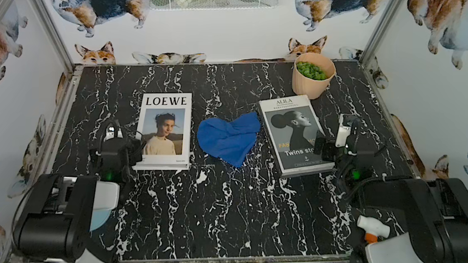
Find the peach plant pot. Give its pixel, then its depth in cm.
(313, 73), 105.7 cm
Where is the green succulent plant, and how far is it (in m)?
(311, 70), 1.062 m
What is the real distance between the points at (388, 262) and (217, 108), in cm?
65.7
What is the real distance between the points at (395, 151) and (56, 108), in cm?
118.7
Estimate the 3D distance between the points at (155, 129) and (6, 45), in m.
0.490
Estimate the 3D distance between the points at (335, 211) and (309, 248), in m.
0.132
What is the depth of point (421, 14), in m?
0.971
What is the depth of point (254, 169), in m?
0.956
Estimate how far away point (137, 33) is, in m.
1.164
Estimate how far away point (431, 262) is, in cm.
45.4
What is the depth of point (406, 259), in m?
0.540
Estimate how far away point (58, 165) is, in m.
0.970
